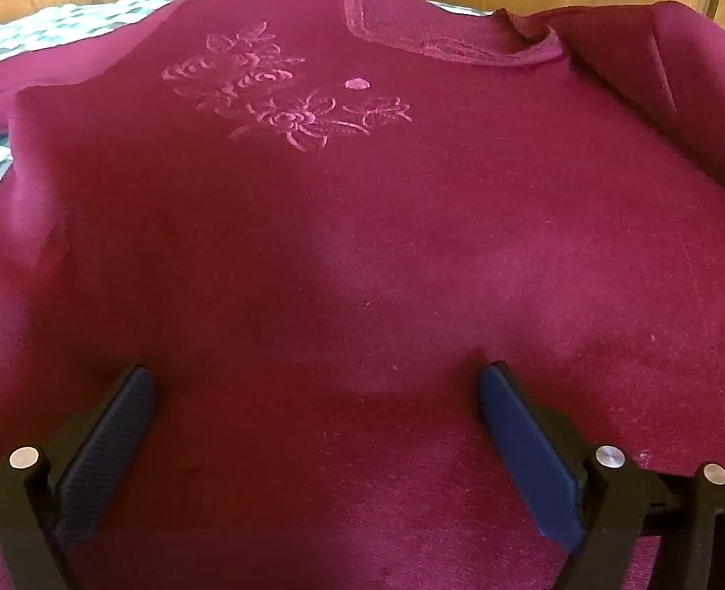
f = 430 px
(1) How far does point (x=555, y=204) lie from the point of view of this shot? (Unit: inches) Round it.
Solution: Roughly 6 in from the viewpoint.
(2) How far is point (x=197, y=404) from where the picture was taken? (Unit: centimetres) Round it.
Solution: Maybe 10 cm.
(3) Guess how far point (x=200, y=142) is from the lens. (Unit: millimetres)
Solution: I'd say 151 mm.
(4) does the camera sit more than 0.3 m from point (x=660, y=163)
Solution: no
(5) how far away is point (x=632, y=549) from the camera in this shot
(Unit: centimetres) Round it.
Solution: Around 5 cm.
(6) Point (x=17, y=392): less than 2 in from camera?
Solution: no
